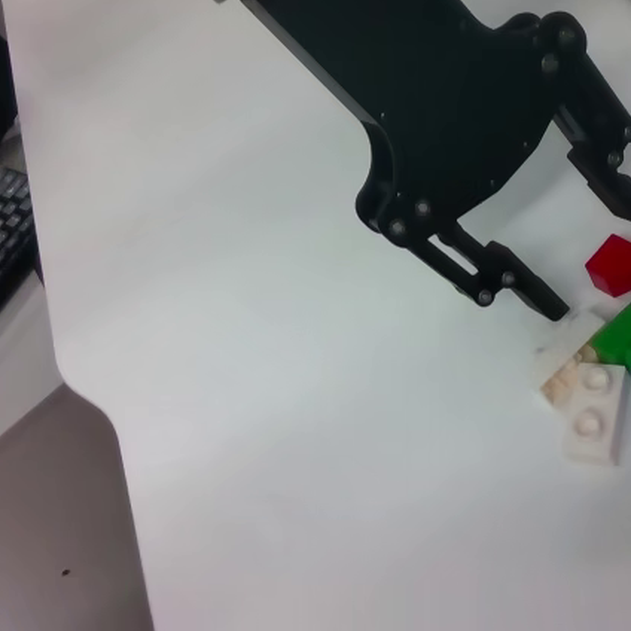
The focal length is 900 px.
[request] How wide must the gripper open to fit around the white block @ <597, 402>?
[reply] 1.9 centimetres
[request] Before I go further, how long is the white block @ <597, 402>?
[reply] 3.2 centimetres
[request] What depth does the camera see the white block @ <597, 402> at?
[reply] 29.6 centimetres
